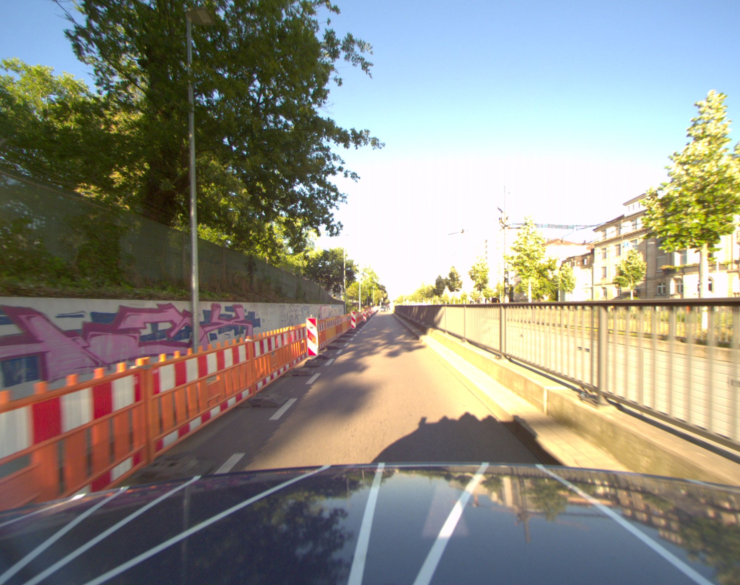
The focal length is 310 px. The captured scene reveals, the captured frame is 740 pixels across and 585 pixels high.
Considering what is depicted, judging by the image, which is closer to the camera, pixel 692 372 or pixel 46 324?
pixel 46 324

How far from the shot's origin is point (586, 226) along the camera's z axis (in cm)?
2169

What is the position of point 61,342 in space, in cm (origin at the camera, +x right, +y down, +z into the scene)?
(-466, 77, 482)

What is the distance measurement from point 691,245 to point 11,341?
14301 millimetres

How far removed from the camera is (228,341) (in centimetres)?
972

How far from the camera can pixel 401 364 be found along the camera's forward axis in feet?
27.9

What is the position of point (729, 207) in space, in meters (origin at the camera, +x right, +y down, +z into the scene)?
(8.89, -2.09, 7.34)

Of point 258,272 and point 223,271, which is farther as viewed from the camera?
point 258,272

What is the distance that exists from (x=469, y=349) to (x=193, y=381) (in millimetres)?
5963

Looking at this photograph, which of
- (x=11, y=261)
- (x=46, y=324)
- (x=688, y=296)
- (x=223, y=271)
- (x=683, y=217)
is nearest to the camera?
(x=46, y=324)

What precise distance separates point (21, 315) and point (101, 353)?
4.47 ft

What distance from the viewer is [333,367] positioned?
8.53 metres

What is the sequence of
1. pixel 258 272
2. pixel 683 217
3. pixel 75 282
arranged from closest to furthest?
pixel 75 282, pixel 683 217, pixel 258 272

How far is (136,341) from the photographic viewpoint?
621 cm

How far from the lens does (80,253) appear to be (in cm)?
696

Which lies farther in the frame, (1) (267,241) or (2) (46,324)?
(1) (267,241)

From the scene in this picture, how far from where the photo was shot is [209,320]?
8.74 metres

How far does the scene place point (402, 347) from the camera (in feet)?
38.3

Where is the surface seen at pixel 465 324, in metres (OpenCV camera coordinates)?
(2.42, 0.83, 7.61)

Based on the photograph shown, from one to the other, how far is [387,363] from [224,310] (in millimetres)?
5217

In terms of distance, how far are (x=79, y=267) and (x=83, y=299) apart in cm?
181

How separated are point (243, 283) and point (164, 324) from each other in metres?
7.57

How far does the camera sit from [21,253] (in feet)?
19.5
